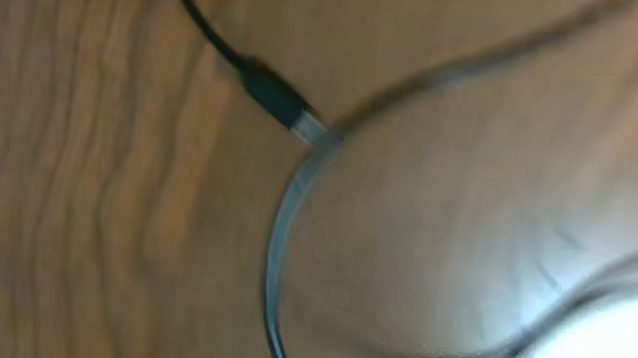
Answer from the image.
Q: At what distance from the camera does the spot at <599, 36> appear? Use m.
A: Maybe 0.239m.
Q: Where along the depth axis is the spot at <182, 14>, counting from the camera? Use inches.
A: Around 10.2in.
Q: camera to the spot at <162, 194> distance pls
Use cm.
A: Its depth is about 27.2cm.
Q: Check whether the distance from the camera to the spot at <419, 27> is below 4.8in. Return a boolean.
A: False
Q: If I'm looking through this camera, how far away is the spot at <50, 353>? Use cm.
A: I'd say 29.1cm.
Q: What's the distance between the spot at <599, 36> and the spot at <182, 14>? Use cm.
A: That's roughly 18.6cm.
